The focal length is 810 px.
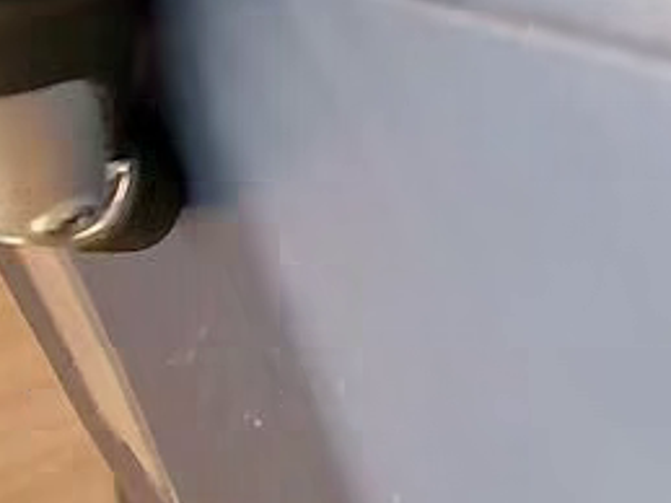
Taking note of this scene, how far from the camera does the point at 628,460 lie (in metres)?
0.064

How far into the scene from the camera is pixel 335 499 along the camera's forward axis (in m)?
0.114

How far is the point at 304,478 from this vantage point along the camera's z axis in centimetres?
11.9

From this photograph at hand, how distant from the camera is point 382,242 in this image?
7.8 centimetres

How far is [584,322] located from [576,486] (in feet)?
0.059

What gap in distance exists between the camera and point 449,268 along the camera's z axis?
0.072 m

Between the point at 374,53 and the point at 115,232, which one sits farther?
the point at 115,232

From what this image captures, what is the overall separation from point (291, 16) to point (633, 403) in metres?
0.044

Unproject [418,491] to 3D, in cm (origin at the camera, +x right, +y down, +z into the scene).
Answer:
(1.0, 2.7, 9.5)

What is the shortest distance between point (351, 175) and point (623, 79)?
33mm

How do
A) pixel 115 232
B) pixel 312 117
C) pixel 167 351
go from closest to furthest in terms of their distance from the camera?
pixel 312 117 → pixel 115 232 → pixel 167 351

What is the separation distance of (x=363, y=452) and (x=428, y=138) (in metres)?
0.048

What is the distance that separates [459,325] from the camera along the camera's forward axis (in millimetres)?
74

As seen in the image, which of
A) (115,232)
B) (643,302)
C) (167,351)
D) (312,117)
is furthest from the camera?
(167,351)

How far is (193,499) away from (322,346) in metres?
0.083

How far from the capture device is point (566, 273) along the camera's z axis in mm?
60

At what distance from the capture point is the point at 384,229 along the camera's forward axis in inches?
3.02

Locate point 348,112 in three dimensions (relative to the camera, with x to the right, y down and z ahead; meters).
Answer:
(0.001, -0.012, 0.072)

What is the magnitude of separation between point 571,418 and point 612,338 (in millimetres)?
11

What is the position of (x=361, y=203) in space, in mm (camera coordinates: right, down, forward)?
(2, -5, 78)

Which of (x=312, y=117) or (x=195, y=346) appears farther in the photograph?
(x=195, y=346)

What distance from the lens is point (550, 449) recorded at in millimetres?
72
